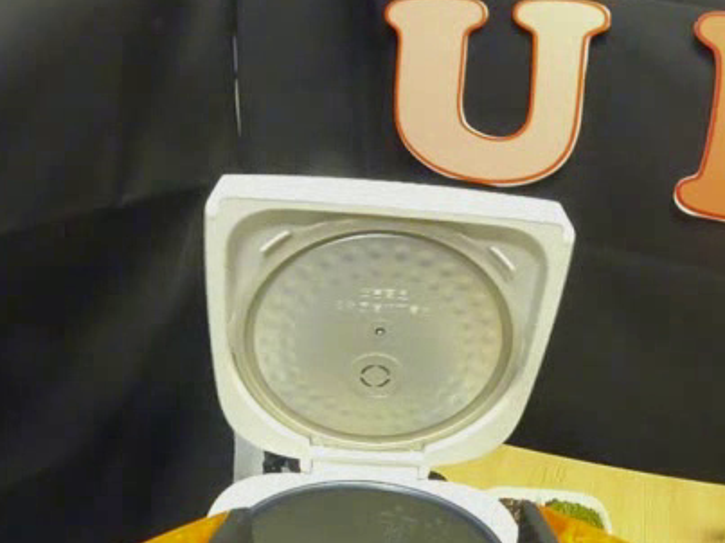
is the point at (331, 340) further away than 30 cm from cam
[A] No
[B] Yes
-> [B] Yes
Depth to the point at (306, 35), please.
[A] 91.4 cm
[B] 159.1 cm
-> [A] 91.4 cm
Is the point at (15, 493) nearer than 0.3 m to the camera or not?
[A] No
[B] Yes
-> [A] No
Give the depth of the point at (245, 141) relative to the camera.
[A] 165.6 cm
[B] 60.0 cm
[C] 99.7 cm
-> [C] 99.7 cm
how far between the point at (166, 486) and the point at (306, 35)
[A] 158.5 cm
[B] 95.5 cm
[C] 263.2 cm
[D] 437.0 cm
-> [B] 95.5 cm
